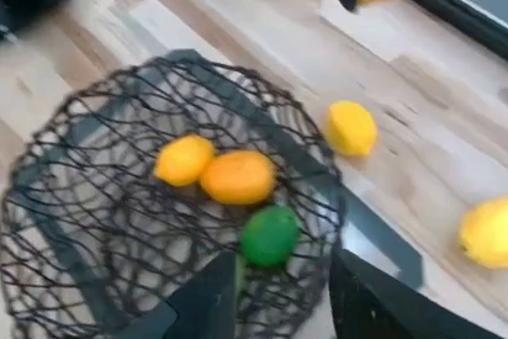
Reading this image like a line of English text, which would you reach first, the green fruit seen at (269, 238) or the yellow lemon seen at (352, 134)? the green fruit
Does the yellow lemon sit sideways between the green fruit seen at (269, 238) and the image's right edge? yes
